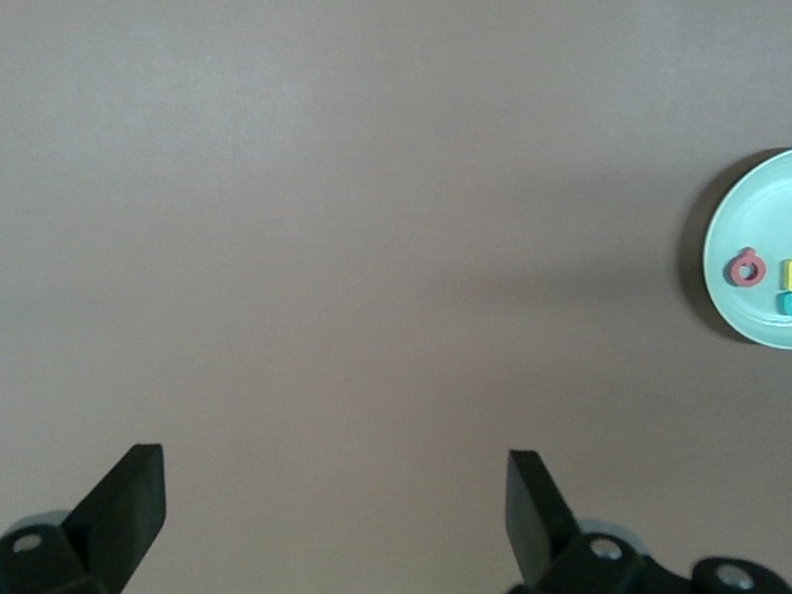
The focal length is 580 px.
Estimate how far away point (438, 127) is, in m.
0.56
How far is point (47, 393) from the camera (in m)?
0.63
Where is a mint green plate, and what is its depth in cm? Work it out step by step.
Position in the image: (786, 211)
Edges: (776, 155), (776, 346)
Size in the image = 346 − 155 = 191 px
True size ≈ 18.7 cm
Depth = focal length × true size / size in the image = 580 × 18.7 / 191 = 56.8 cm
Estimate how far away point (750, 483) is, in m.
0.63
